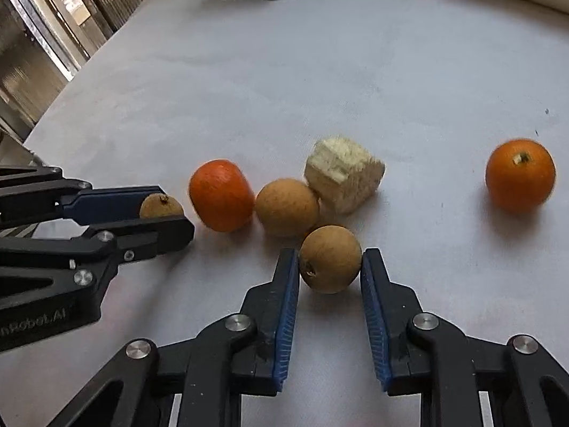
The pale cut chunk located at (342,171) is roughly 0.03 meters across.
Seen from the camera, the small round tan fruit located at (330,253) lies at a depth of 0.11 meters.
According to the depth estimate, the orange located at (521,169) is 0.11 meters from the camera.
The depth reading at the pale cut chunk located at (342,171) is 0.13 meters.
